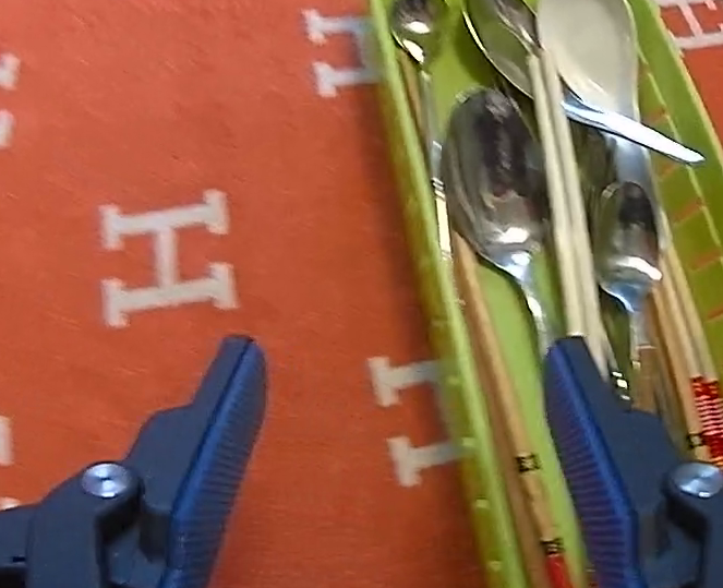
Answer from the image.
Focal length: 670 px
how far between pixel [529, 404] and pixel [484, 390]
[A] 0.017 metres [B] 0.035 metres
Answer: A
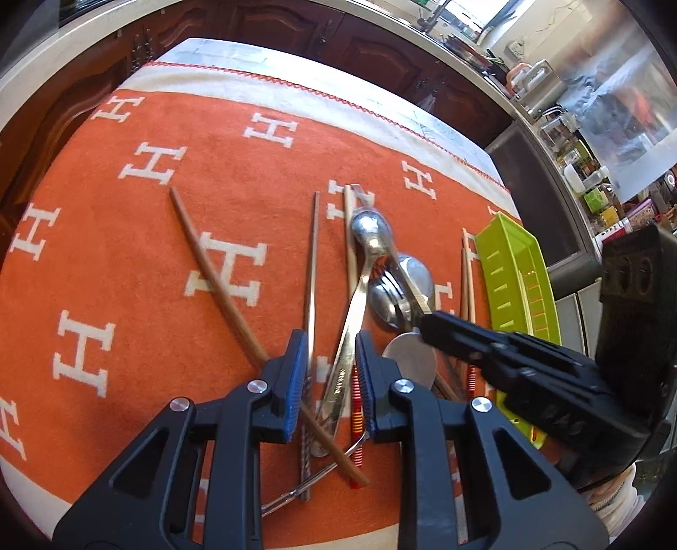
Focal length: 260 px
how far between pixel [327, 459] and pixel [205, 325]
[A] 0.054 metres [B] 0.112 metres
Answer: B
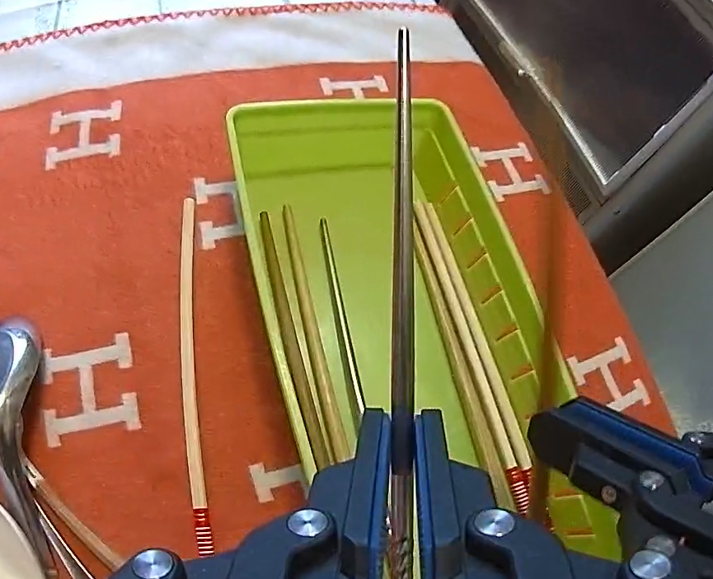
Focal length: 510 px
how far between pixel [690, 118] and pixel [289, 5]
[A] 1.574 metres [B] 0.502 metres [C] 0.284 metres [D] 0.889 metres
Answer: B
